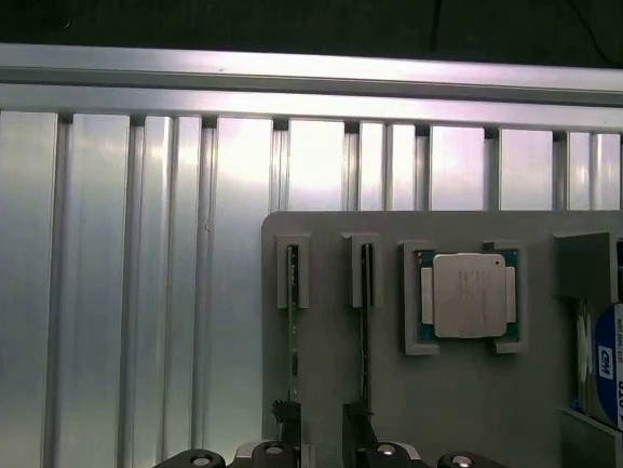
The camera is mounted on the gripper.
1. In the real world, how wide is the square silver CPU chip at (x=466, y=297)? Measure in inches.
1.5 inches
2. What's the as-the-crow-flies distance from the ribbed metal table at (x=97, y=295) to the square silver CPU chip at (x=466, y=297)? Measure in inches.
7.7 inches
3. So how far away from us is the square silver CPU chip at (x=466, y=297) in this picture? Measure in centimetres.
21.5 centimetres
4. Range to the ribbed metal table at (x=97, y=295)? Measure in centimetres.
23.0 centimetres
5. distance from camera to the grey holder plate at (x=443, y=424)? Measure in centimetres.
22.6 centimetres
